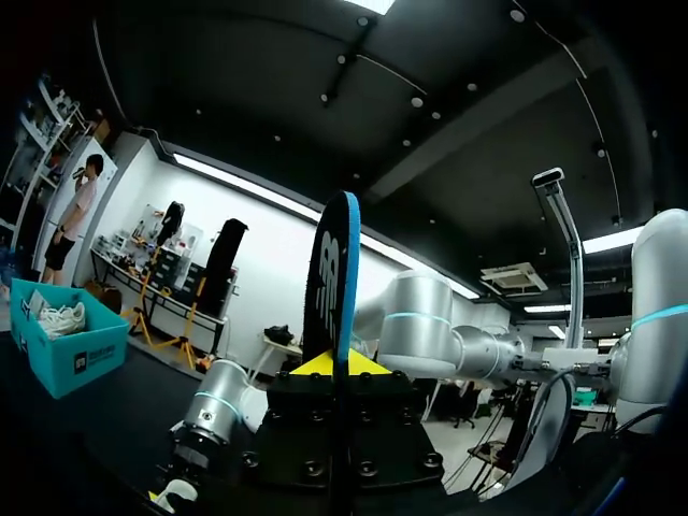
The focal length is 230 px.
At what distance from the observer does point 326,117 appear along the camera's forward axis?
7.611ft

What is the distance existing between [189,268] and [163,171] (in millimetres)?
1897

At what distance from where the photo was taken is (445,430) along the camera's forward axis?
2.528 meters

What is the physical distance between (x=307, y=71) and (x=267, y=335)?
308.4 centimetres

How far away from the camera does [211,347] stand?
255.9 centimetres

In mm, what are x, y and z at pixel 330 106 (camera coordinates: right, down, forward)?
(-131, -1785, 2142)

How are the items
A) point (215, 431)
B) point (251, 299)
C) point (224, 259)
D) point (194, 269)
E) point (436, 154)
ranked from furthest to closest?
point (251, 299)
point (194, 269)
point (224, 259)
point (436, 154)
point (215, 431)

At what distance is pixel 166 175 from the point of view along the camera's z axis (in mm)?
2635

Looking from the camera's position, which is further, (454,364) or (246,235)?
(246,235)

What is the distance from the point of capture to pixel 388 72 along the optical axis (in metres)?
1.517

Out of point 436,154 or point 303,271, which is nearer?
point 436,154

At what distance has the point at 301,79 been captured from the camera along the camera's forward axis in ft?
5.937

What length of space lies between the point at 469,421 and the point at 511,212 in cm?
347.1

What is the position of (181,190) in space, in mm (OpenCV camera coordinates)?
(-2475, -1122, 2722)

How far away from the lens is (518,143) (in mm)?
1562

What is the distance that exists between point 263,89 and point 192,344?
3402 millimetres

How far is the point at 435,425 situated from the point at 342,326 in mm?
3977

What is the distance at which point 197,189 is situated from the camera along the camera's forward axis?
9.283 feet

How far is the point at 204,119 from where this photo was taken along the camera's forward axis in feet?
8.340

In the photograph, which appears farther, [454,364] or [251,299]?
[251,299]

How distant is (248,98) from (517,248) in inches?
190.76

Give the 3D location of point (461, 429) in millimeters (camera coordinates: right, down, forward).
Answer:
(1938, 2687, 2566)

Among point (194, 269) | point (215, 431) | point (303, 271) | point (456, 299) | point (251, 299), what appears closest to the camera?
point (215, 431)
